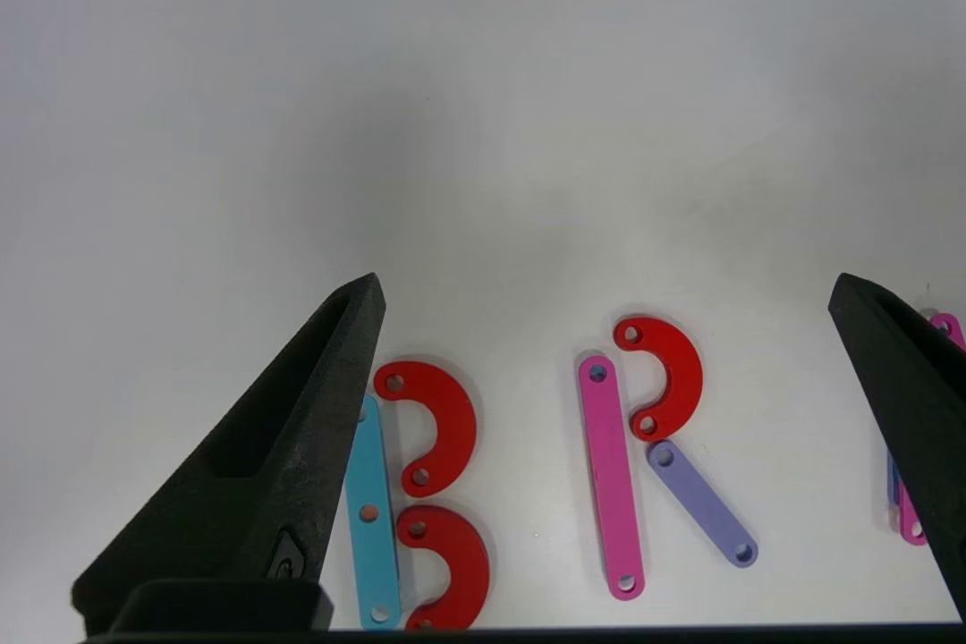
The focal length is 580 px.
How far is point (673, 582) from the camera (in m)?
0.32
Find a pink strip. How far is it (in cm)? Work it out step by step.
Location: (602, 410)
Edge pixels: (594, 356), (628, 599)
Span in the image = sqrt((628 - 594)^2 + (599 - 356)^2) = 245 px
Physical span: about 13.3 cm
Distance = focal length * physical span / span in the image = 580 * 13.3 / 245 = 31.5 cm
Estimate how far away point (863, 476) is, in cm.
33.7
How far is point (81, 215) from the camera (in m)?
0.29
